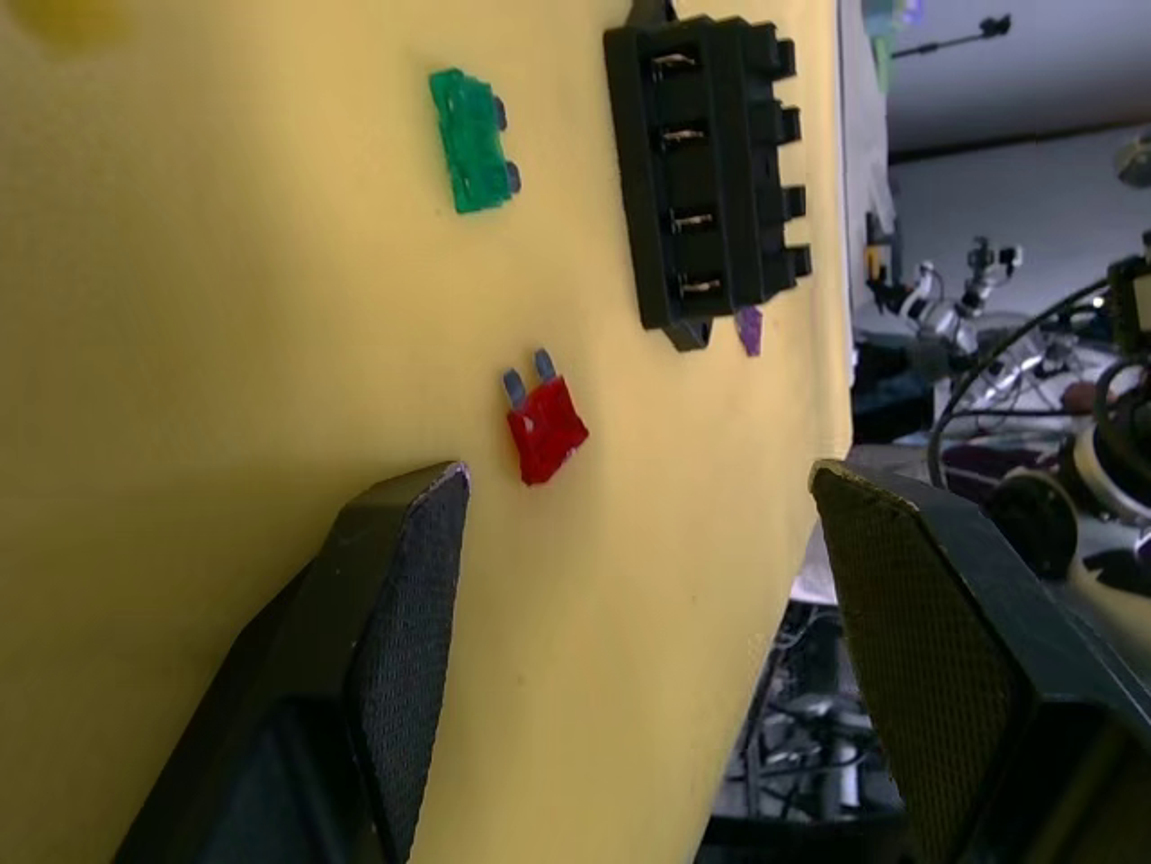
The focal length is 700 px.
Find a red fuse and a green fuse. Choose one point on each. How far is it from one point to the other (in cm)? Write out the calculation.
Red fuse: pixel (549, 431), depth ≈ 12.2 cm
Green fuse: pixel (473, 116), depth ≈ 10.5 cm
Offset in the image plane ≈ 4.9 cm
Depth offset = 12.2 - 10.5 = 1.7 cm
Total distance = √(offset in the image plane² + depth offset²) = √(4.9² + 1.7²) = 5.2 cm
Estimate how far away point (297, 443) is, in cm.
8.0
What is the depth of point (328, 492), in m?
0.083
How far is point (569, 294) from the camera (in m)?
0.137
